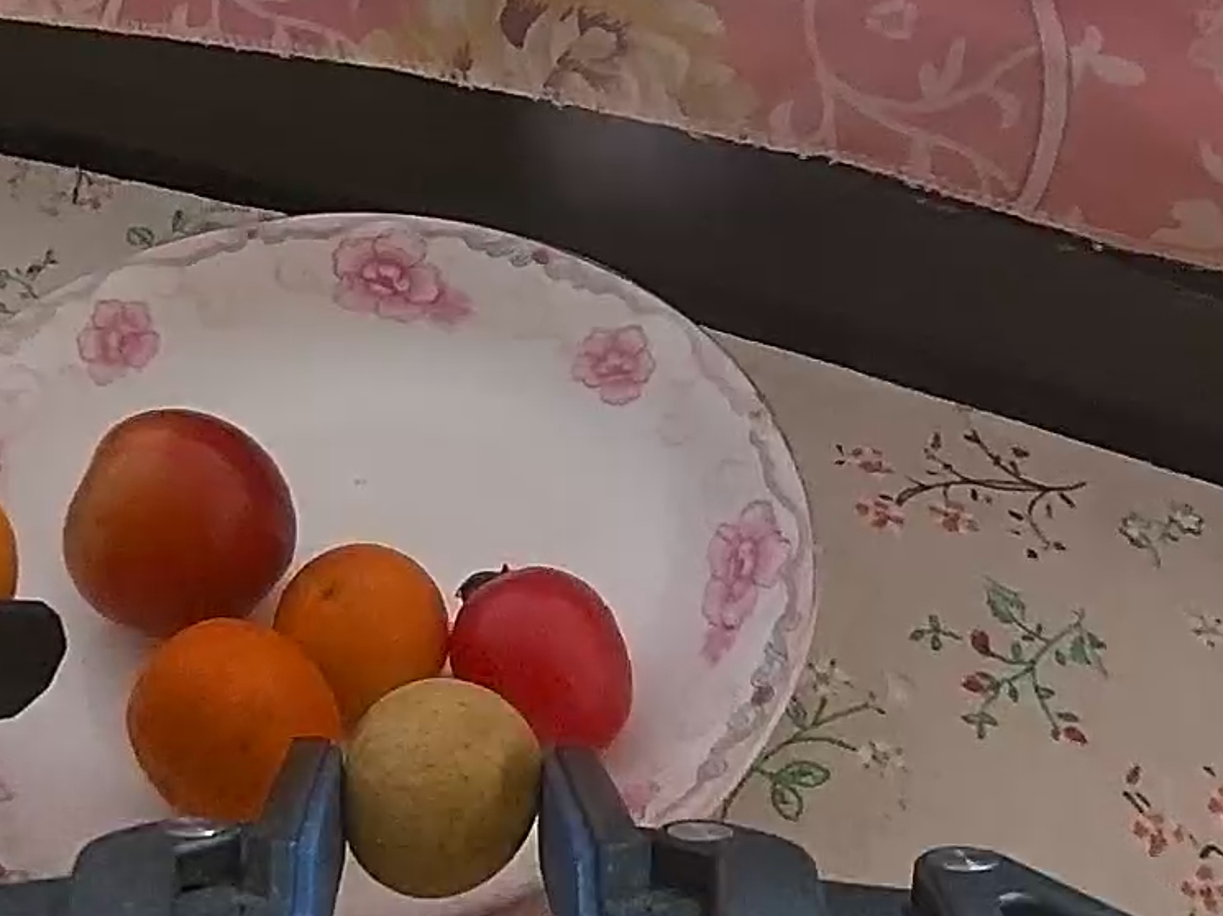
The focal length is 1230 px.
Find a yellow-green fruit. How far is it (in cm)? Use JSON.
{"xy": [444, 785], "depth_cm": 13.5}
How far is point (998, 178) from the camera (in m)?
0.247
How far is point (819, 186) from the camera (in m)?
0.269
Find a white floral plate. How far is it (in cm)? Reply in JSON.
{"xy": [506, 399], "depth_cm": 27.1}
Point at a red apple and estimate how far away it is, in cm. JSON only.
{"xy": [181, 517], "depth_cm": 21.3}
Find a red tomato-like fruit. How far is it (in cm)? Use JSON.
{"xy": [542, 654], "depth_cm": 19.9}
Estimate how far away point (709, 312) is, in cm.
30.2
